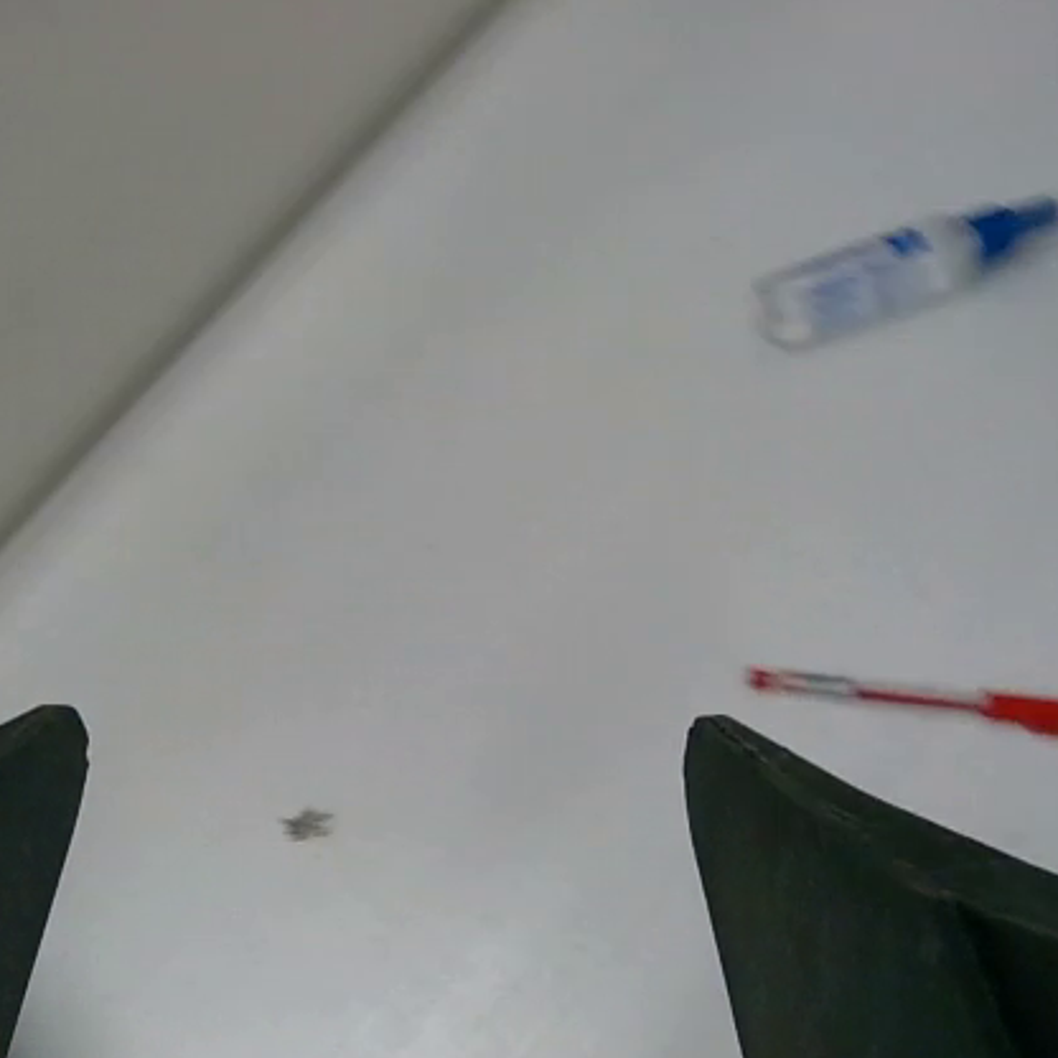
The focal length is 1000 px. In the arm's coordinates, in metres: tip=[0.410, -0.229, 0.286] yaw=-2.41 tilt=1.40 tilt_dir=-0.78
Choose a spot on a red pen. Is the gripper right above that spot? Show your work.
Red pen: at (1044, 715)
Going straight down, the gripper lands at: (607, 995)
Gap right in the image ≈ 0.166 m
Gap up in the image ≈ 0.088 m
Image right, in the arm's axes = (cos(yaw), sin(yaw)) = (cos(-2.41), sin(-2.41)) = (-0.744, -0.668)
Image up, in the arm's axes = (-sin(yaw), cos(yaw)) = (0.668, -0.744)
Move = gap right × image right + gap up × image up = 0.166 × (-0.744, -0.668) + 0.088 × (0.668, -0.744) = (-0.065, -0.176) m
New position = tip + move = (0.410, -0.229) + (-0.065, -0.176) = (0.345, -0.405) m
Length of the move = √((-0.065)² + (-0.176)²) = 0.188 m
Lined up (within 0.02 m)? 0.188 ≥ 0.02, so no
